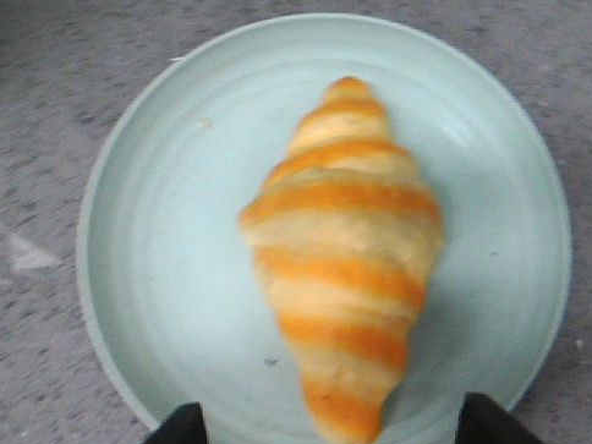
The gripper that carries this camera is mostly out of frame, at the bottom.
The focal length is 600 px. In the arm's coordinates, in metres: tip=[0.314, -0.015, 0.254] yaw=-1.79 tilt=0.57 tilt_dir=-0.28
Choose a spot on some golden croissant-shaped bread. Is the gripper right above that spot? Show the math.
Golden croissant-shaped bread: at (341, 223)
Where the gripper would land: (328, 425)
Error right in the picture ≈ 0.008 m
Error up in the picture ≈ 0.075 m
Picture right, in the arm's axes = (cos(yaw), sin(yaw)) = (cos(-1.79), sin(-1.79)) = (-0.217, -0.976)
Picture up, in the arm's axes = (-sin(yaw), cos(yaw)) = (0.976, -0.217)
Move = error right × picture right + error up × picture up = 0.008 × (-0.217, -0.976) + 0.075 × (0.976, -0.217) = (0.071, -0.024) m
Goal = tip + move = (0.314, -0.015) + (0.071, -0.024) = (0.385, -0.039) m
Distance to move = √(0.071² + (-0.024)²) = 0.075 m
Lined up (within 0.02 m)? 0.075 ≥ 0.02, so no
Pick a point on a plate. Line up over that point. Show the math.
Plate: at (181, 327)
Where the gripper would land: (328, 425)
Error right in the picture ≈ -0.061 m
Error up in the picture ≈ 0.043 m
Picture right, in the arm's axes = (cos(yaw), sin(yaw)) = (cos(-1.79), sin(-1.79)) = (-0.217, -0.976)
Picture up, in the arm's axes = (-sin(yaw), cos(yaw)) = (0.976, -0.217)
Move = error right × picture right + error up × picture up = -0.061 × (-0.217, -0.976) + 0.043 × (0.976, -0.217) = (0.055, 0.050) m
Goal = tip + move = (0.314, -0.015) + (0.055, 0.050) = (0.369, 0.035) m
Distance to move = √(0.055² + 0.050²) = 0.074 m
Lined up already (within 0.02 m)? 0.074 ≥ 0.02, so no
